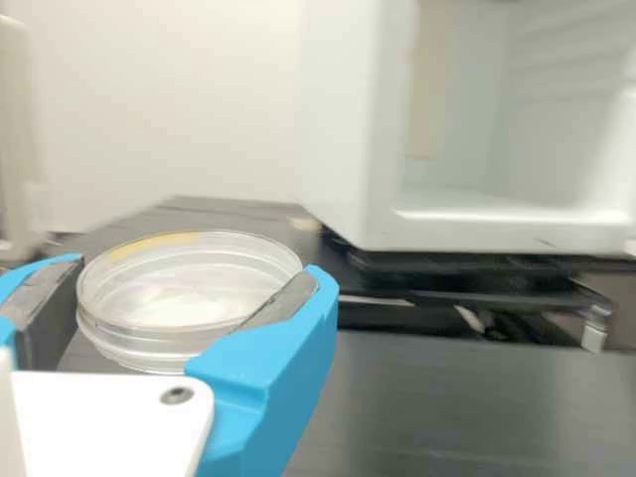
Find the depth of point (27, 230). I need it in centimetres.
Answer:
Point (27, 230) sits about 44.3 centimetres away.
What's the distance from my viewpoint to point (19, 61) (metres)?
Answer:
The depth is 0.405 metres.
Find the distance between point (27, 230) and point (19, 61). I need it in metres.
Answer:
approx 0.158 metres
